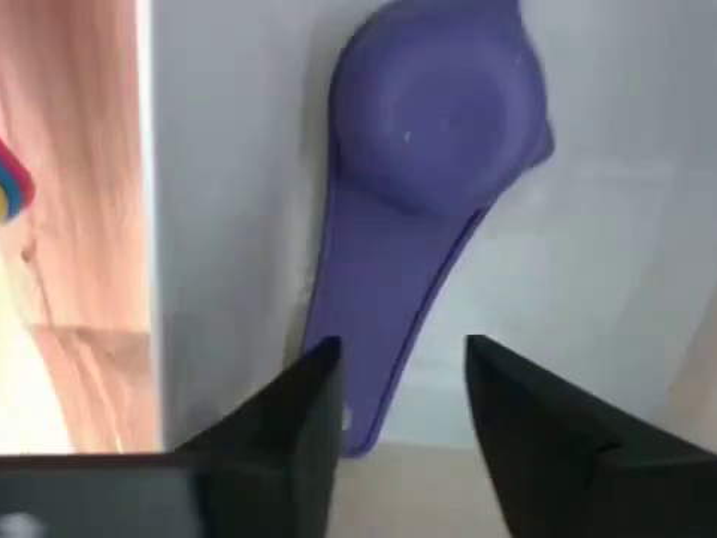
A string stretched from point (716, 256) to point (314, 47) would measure 5.1 inches.
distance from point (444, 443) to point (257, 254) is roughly 3.7 inches
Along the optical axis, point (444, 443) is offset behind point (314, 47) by 1.9 inches.
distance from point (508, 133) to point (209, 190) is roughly 3.3 inches
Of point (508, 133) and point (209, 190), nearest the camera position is point (508, 133).
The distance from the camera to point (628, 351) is 6.1 inches.
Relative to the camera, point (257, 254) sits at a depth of 5.7 inches.
